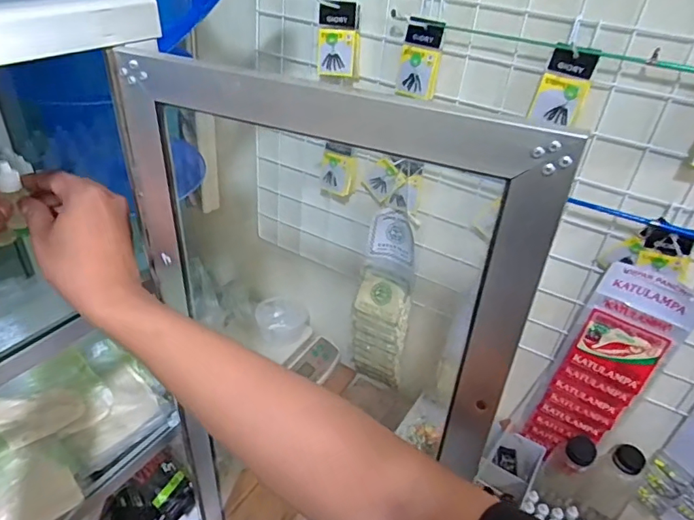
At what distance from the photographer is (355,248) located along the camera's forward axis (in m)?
0.854

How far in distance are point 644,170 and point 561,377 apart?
1.068 ft

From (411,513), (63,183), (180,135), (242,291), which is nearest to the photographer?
(411,513)

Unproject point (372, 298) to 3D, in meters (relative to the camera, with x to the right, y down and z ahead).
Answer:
(0.043, 0.065, 0.856)

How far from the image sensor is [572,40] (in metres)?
0.556

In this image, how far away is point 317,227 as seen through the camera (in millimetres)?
882

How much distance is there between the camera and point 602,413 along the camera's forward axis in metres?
0.746

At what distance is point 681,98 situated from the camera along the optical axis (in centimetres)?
53.3

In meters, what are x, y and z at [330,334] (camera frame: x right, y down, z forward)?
(-0.032, 0.146, 0.997)

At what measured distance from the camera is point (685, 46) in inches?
20.75

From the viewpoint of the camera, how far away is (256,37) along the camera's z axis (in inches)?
30.01

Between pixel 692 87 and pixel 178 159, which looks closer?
pixel 692 87

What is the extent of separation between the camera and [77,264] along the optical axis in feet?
1.195

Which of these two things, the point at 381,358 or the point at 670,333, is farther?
the point at 381,358

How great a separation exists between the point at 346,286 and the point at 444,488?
0.609m

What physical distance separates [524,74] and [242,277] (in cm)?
64.7

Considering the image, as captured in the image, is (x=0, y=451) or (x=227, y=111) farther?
(x=0, y=451)

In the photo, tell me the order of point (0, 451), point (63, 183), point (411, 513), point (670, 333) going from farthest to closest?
point (670, 333), point (0, 451), point (63, 183), point (411, 513)

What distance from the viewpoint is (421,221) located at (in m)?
0.759

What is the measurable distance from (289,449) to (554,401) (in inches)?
23.17

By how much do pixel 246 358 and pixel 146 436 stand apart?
0.281 m

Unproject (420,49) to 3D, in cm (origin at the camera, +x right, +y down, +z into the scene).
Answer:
(9.3, -26.6, 63.5)

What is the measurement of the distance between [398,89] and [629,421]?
585mm
